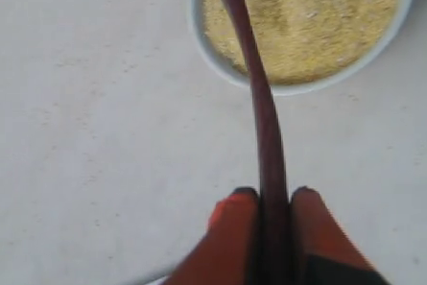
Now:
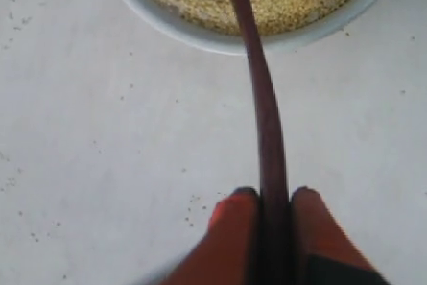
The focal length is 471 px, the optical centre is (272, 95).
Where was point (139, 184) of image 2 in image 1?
[182, 194]
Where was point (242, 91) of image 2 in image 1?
hidden
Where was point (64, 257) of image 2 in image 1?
[115, 242]
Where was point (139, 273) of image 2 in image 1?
[166, 265]
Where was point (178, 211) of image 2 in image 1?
[206, 220]
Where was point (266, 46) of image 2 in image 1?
[286, 91]
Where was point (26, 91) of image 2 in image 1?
[120, 114]
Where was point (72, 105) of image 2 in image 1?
[149, 128]
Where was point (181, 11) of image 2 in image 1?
[235, 62]
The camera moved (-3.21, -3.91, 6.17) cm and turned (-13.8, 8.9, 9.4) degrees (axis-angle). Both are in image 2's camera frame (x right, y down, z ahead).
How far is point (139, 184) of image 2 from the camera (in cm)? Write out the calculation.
Match in image 1: (182, 194)
Lens distortion: small
Corrected for the turn = (182, 194) rotated by (13.8, -8.9, -9.4) degrees = (115, 101)
Parallax in y = 101 - 184 = -83 px
Pixels from centre = 101 - 95 = 6 px
Depth = (focal length * move down - pixels from centre * move ahead) / parallax = (471 * (-3.91) - 6 * 6.17) / (-83) = (-1841.61 - 37.02) / (-83) = -1878.63 / (-83) = 22.6 cm
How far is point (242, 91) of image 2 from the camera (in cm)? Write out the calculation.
Match in image 1: hidden, so can't triangulate
Depth by eye ≈ 21.9 cm
